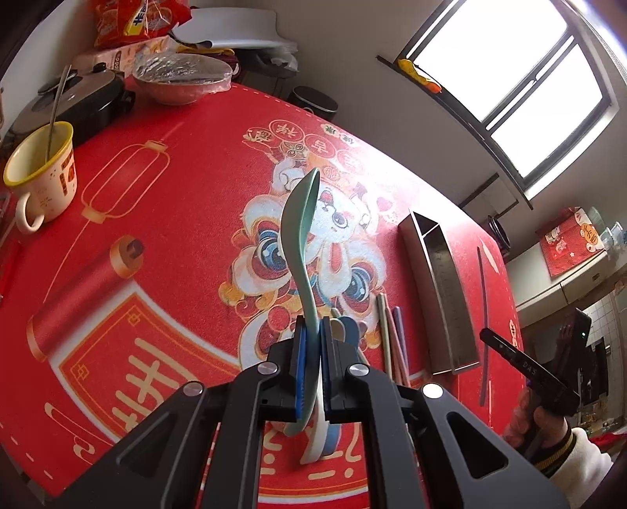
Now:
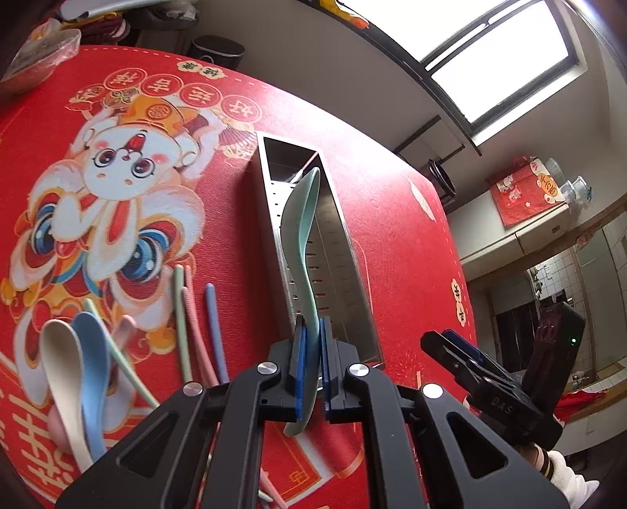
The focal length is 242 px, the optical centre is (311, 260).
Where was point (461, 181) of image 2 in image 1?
[514, 235]
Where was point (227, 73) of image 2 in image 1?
[358, 141]
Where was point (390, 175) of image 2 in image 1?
[470, 237]
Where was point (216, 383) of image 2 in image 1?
[404, 366]
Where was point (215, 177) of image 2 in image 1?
[383, 235]
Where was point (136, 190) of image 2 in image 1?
[341, 236]
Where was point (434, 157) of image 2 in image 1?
[492, 213]
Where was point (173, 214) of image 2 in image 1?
[368, 258]
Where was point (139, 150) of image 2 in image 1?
[332, 204]
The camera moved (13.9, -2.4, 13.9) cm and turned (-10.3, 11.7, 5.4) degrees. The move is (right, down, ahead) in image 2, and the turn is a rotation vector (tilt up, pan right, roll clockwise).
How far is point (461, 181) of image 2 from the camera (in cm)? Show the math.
Match in image 1: (514, 235)
Lens distortion: too large to triangulate
Depth by eye ≈ 158.4 cm
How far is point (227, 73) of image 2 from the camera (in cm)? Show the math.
Match in image 1: (358, 141)
Lens distortion: too large to triangulate
Depth by eye ≈ 33.8 cm
